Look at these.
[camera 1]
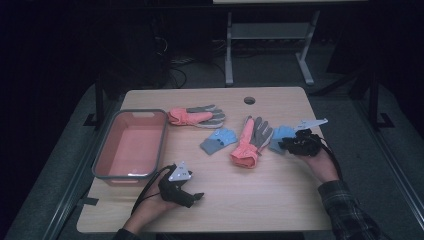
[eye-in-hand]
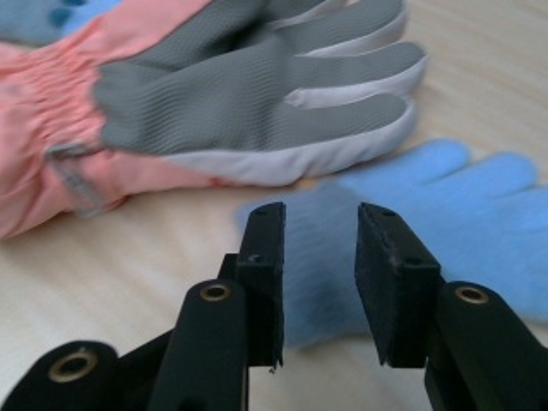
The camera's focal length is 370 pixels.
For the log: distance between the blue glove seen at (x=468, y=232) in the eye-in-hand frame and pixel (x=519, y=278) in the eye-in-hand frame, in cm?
~2.4 centimeters
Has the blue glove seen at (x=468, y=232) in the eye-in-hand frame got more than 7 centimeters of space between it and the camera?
yes
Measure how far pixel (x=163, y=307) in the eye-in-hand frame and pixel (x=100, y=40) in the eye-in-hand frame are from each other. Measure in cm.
~11.2 centimeters
